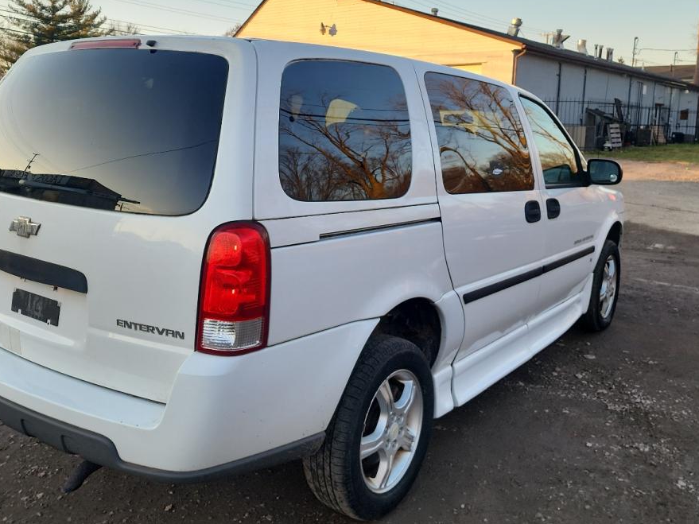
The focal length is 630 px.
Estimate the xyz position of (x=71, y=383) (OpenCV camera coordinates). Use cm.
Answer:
(-101, 44, 225)

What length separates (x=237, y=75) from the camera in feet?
6.95

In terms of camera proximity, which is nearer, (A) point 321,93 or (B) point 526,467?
(A) point 321,93

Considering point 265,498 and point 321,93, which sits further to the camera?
point 265,498

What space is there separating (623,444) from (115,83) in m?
3.09

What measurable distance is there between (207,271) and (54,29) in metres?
47.1

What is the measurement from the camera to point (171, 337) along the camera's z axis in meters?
2.04

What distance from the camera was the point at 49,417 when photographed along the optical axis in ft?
7.24

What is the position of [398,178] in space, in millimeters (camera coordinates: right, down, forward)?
(210, -361, 2687)

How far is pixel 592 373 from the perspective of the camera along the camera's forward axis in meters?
4.45

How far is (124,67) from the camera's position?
2.29 metres

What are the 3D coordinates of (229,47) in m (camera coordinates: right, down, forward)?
(-0.44, -0.78, 2.20)

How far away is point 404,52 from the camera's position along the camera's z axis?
92.7 ft

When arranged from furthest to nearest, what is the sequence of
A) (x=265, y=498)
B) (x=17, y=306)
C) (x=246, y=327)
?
(x=265, y=498) > (x=17, y=306) > (x=246, y=327)

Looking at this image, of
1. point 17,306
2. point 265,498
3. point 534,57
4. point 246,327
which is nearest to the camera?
point 246,327

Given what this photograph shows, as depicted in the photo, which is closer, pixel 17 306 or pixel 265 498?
pixel 17 306

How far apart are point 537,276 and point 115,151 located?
263 centimetres

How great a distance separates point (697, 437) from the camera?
361 centimetres

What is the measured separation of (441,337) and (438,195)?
68 cm

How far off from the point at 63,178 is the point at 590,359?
3861mm

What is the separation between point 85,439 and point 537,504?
6.46 ft

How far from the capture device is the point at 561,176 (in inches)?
164

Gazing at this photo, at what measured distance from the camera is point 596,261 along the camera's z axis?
4.86m
